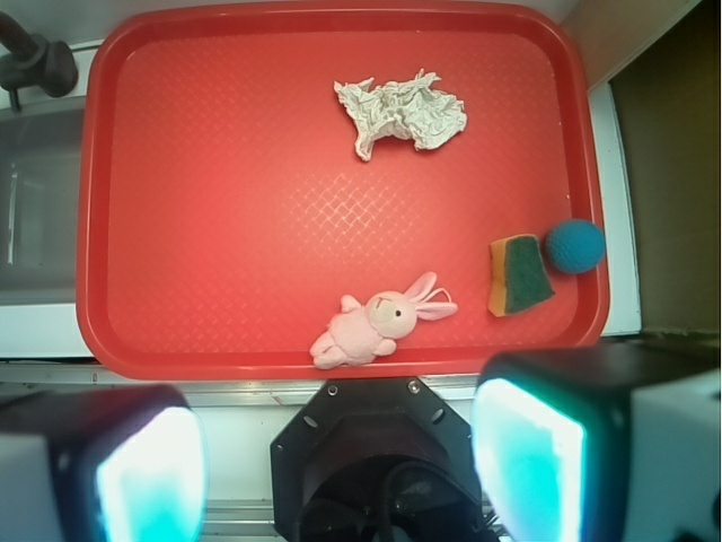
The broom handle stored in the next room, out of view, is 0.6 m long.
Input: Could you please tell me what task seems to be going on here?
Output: A gripper seems to be getting ready to pick up objects from a tray.
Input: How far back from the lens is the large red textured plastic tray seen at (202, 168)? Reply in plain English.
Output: Relative to the camera, the large red textured plastic tray seen at (202, 168) sits at a depth of 294 mm.
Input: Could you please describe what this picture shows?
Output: A red tray seen from above holds a crumpled piece of whitish paper or cloth, a pink plush bunny, a two-coloured sponge and a blue ball, with a gripper's glowing fingers at the bottom edge.
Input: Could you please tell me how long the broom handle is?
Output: 0.6 m
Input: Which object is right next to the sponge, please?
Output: The blue ball.
